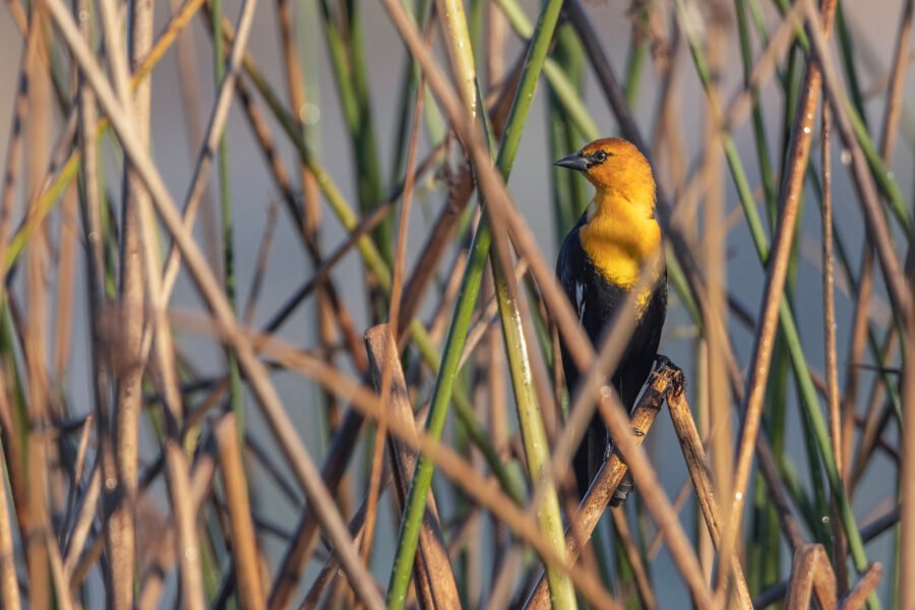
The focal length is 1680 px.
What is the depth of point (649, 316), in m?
1.03
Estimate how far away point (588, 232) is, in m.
1.04
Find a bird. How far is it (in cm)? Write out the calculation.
Position in the image: (613, 278)
Edges: (613, 503), (616, 140)
Apparent size = sqrt((616 - 613)**2 + (503 - 140)**2) = 363 px
Actual size ~ 22.4 cm
Depth = focal length * actual size / apparent size = 1680 * 22.4 / 363 = 103.7 cm
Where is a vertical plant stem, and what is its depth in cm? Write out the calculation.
Position in the image: (833, 349)
Edges: (825, 105), (841, 593)
Apparent size = sqrt((841 - 825)**2 + (593 - 105)**2) = 488 px
Actual size ~ 24.7 cm
Depth = focal length * actual size / apparent size = 1680 * 24.7 / 488 = 85.0 cm
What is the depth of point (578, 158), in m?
0.98
